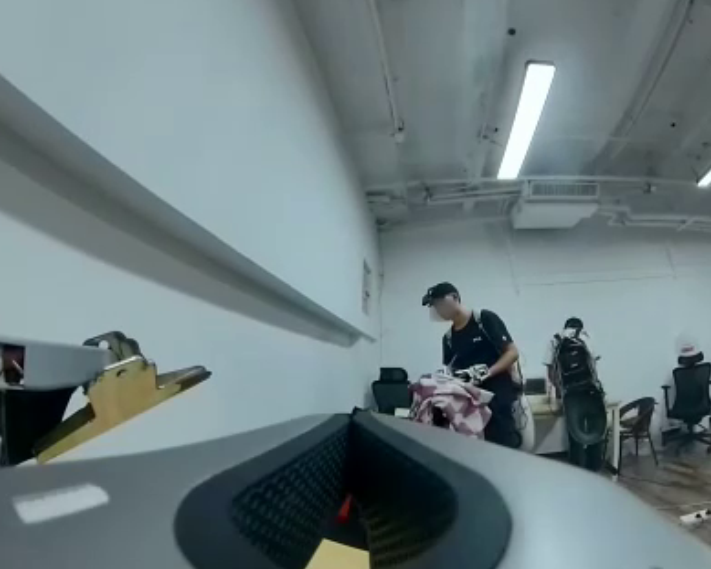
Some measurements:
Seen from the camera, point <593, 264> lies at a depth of 2554 millimetres.
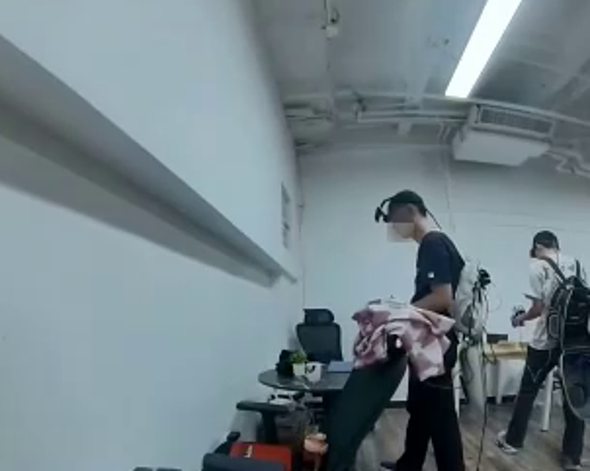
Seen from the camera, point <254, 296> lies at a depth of 1862 millimetres.
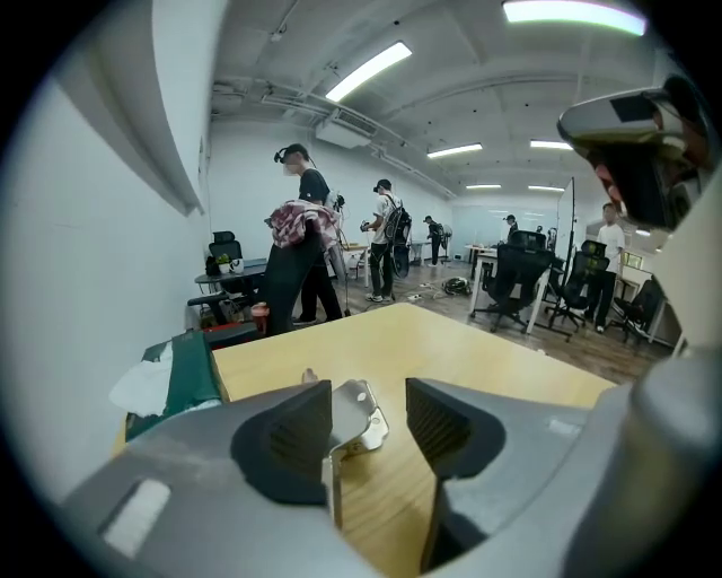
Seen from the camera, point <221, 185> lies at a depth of 1645 millimetres.
